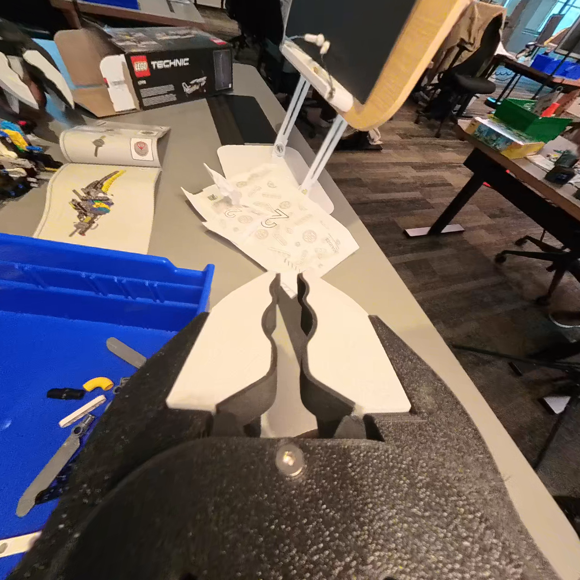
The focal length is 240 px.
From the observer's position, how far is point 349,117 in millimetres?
282

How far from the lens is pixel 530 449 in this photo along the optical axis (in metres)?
1.06

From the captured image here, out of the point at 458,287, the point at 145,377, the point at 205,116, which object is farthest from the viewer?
the point at 458,287

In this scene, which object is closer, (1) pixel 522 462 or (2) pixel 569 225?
(1) pixel 522 462

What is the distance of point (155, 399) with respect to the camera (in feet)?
0.21

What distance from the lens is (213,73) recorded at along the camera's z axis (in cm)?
58.2

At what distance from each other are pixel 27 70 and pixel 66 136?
14.4 centimetres

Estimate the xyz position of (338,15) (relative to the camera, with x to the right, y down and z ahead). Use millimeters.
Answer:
(57, -323, 287)

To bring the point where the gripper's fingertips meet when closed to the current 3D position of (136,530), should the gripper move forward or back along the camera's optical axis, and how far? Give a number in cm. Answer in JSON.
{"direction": "back", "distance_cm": 10.4}

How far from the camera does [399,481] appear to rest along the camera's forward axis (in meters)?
0.05

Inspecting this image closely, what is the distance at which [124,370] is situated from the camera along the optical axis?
0.725ft

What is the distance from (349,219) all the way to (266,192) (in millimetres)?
147

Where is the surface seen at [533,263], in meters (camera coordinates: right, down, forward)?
(1.843, -0.198, 1.843)

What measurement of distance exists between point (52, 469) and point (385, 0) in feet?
1.58

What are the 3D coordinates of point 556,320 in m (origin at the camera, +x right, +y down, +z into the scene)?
(1.661, 0.191, 1.516)

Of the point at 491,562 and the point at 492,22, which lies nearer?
the point at 491,562

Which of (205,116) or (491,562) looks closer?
(491,562)

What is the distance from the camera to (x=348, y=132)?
2.42 metres

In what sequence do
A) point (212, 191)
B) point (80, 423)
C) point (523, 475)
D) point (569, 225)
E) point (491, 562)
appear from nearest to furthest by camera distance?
1. point (491, 562)
2. point (80, 423)
3. point (523, 475)
4. point (212, 191)
5. point (569, 225)

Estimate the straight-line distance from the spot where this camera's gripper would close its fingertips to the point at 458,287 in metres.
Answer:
1.79

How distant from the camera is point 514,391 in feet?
3.98

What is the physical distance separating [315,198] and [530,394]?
61.41 inches

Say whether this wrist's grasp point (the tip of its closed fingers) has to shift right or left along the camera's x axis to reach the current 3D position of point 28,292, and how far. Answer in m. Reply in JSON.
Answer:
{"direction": "left", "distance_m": 0.219}

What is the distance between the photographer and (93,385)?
20.5 centimetres

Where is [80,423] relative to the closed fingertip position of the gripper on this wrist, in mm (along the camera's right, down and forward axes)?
(-164, 113, 46)

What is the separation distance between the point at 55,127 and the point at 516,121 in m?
1.74

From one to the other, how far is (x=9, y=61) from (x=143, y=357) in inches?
19.00
